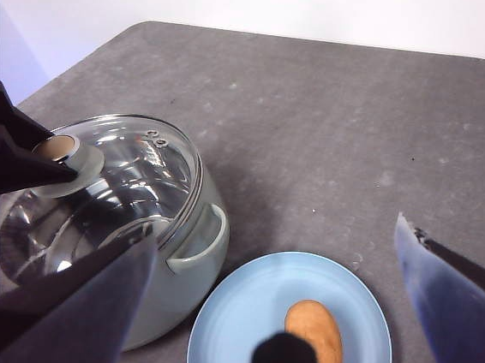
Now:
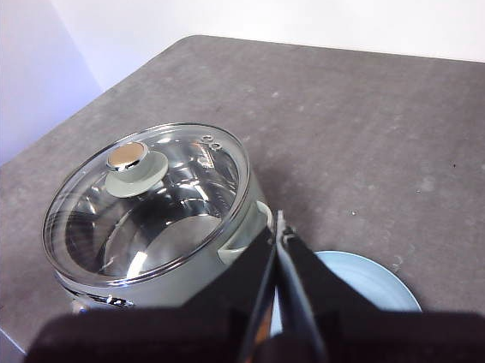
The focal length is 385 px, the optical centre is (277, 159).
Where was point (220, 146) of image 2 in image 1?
[166, 143]
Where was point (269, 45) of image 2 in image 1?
[227, 34]
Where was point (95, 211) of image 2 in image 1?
[29, 220]
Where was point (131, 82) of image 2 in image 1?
[77, 72]
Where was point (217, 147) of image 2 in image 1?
[163, 144]
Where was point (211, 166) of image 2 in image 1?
[161, 164]
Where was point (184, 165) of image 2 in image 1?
[131, 164]
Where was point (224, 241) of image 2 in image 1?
[175, 248]
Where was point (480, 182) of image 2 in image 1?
[438, 176]
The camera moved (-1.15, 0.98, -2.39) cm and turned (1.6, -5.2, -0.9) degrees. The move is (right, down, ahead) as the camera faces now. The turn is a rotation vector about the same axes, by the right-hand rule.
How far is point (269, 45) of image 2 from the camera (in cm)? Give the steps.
Same point in image 1: (227, 34)
Lens distortion: small
Without the rotation = (227, 34) rotated by (-1.6, 5.2, 0.9) degrees = (264, 46)
Parallax in x = 264 − 269 = -5 px, too small to triangulate
Depth ≈ 95.0 cm
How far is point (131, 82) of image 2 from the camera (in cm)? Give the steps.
Same point in image 1: (77, 72)
Lens distortion: small
Without the rotation = (77, 72) rotated by (-1.6, 5.2, 0.9) degrees = (122, 84)
Parallax in x = 122 − 131 = -9 px, too small to triangulate
Depth ≈ 94.2 cm
